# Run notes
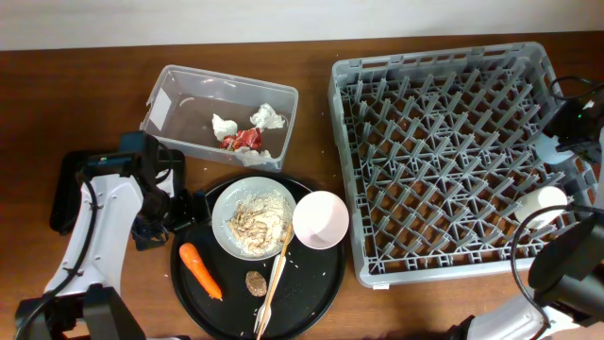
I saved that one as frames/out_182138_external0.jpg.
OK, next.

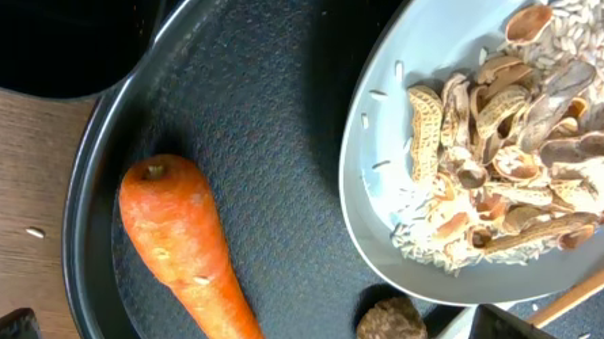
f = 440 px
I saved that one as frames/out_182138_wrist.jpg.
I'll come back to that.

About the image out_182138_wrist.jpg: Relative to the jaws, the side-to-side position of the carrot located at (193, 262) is 2 cm to the left.
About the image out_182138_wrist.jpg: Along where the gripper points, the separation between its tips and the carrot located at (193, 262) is 6 cm.
